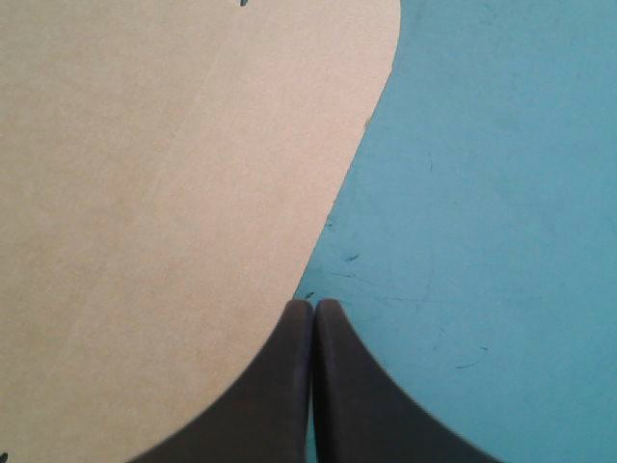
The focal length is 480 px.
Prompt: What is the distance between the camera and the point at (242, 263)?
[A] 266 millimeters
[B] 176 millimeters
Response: [A]

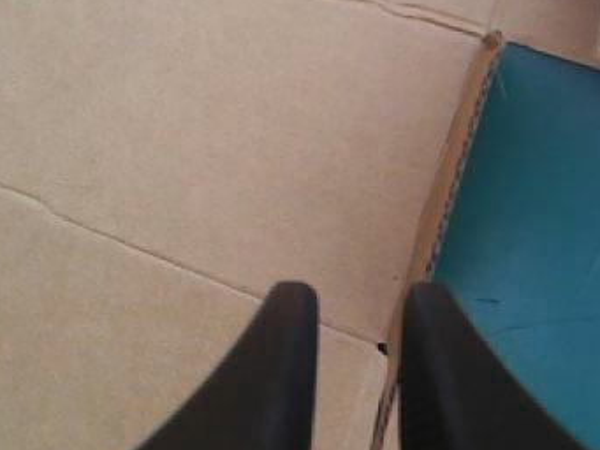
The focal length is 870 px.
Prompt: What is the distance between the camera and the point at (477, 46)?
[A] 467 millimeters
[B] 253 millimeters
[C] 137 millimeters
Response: [B]

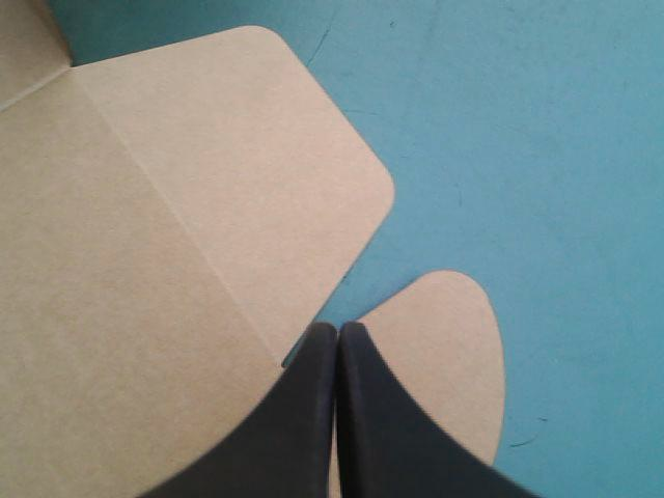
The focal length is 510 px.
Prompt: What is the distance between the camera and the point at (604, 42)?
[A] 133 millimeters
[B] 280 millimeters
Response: [B]

